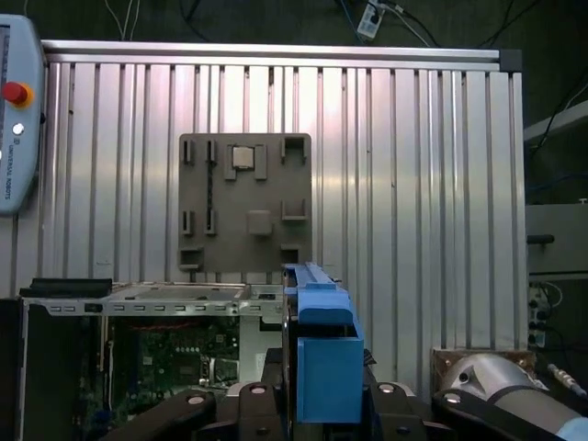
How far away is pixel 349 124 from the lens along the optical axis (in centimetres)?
59.0

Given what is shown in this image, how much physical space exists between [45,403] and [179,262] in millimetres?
232

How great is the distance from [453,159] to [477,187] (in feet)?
0.199

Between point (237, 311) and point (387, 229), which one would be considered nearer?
point (237, 311)

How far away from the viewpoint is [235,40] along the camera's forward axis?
1448 mm

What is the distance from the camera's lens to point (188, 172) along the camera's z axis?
0.570 meters

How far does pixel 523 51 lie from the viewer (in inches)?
58.22

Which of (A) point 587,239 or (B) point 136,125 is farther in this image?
(A) point 587,239

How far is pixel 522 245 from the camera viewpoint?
588 mm

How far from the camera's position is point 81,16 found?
1455 mm

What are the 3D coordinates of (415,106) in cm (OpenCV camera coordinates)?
(20.3, -19.5, 59.6)

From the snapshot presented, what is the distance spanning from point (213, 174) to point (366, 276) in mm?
289

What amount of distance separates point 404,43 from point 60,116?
1332 millimetres

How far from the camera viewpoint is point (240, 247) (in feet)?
1.862

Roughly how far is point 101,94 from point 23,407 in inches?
17.72

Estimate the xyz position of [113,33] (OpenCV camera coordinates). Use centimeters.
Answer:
(-71.9, -77.1, 145.3)

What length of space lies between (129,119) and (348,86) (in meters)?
0.358

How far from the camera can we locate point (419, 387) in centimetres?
57.1

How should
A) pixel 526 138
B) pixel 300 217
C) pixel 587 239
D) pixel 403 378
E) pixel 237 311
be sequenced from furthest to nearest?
pixel 526 138
pixel 587 239
pixel 403 378
pixel 300 217
pixel 237 311

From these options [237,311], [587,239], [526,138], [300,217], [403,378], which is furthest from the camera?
[526,138]

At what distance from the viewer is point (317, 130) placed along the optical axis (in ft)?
1.930

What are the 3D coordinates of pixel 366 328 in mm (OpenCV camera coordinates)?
(117, 163, 573)

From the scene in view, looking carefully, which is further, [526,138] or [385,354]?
[526,138]
